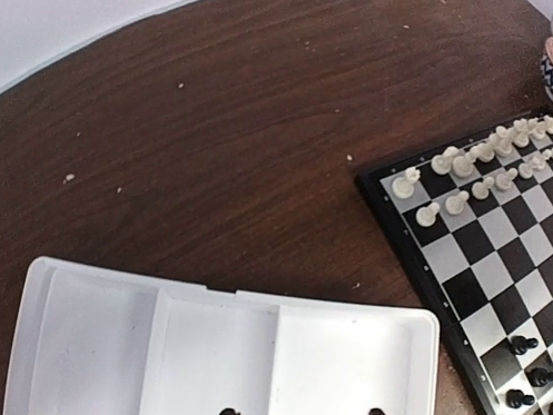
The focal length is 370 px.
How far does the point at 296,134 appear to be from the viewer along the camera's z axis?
0.330 meters

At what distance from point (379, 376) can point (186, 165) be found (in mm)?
229

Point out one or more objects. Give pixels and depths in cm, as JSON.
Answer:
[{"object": "tray", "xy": [88, 377], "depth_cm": 23.3}]

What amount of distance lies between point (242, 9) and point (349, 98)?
185mm

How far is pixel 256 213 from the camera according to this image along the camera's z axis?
0.296 m

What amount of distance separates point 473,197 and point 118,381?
0.320 meters

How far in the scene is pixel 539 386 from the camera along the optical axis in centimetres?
22.2

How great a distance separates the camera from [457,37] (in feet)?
1.359

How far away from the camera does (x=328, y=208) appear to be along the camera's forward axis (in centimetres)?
30.0

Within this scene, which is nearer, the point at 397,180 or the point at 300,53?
the point at 397,180

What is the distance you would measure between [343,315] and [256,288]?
0.068m

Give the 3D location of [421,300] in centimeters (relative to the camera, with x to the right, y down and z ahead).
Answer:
(11.2, 7.2, 26.8)

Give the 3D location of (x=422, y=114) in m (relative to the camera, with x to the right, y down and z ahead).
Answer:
(0.145, -0.096, 0.350)

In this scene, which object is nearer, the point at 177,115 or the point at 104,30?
the point at 177,115

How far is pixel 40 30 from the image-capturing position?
0.348 m

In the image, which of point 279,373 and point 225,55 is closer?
point 279,373

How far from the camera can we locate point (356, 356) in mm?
248

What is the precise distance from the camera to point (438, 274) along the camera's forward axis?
10.33 inches
